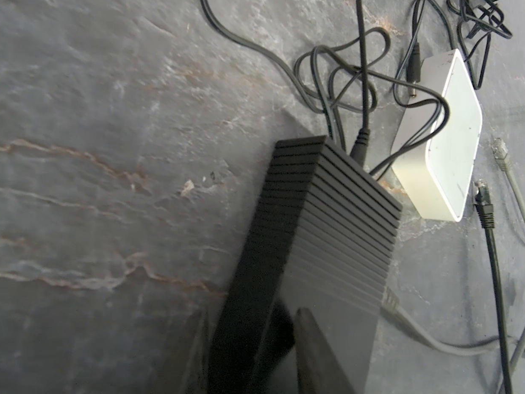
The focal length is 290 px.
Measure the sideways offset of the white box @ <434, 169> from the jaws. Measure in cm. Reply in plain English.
The side-to-side move that centers the gripper on the white box @ <434, 169> is 12.0 centimetres to the right.

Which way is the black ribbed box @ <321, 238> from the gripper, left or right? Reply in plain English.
Relative to the end effector, the black ribbed box @ <321, 238> falls on the right.

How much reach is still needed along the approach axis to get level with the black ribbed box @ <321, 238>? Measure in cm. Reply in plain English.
In the pointing direction, the distance still to close between the jaws and the black ribbed box @ <321, 238> is 2.2 centimetres.

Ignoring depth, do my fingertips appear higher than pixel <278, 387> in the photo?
Yes.

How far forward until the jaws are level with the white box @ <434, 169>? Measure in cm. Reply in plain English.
The approach-axis offset between the TCP and the white box @ <434, 169> is 9.5 centimetres.

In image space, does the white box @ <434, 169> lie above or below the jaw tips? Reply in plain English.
The white box @ <434, 169> appears above the jaw tips in the image.

